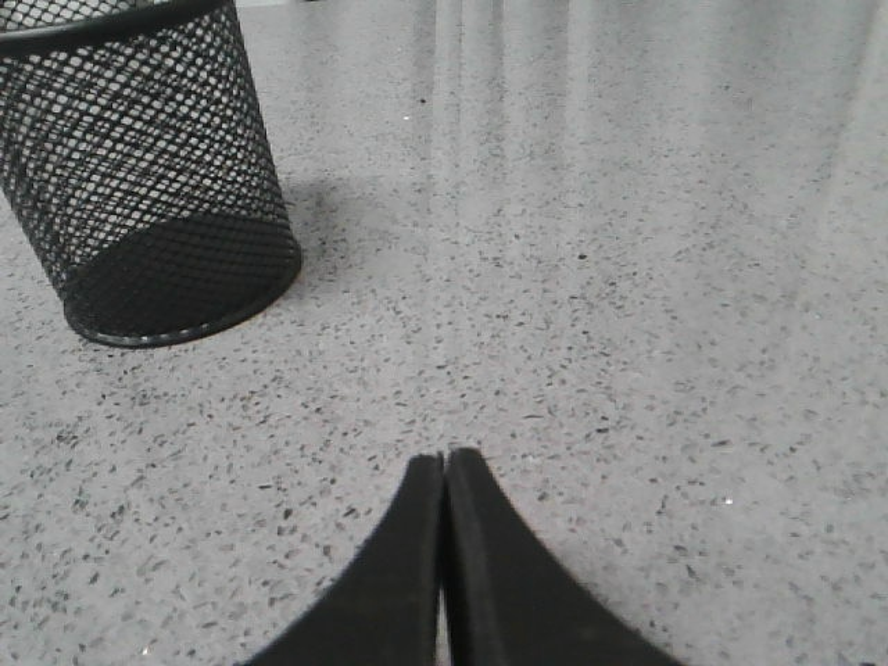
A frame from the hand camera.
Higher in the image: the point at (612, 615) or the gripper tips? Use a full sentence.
The gripper tips are higher in the image.

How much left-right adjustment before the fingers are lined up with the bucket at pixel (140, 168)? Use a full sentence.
The lateral move that lines the hand up with the bucket at pixel (140, 168) is 3 inches left.

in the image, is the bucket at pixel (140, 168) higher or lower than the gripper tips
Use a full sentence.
In the image, the bucket at pixel (140, 168) appears higher than the gripper tips.

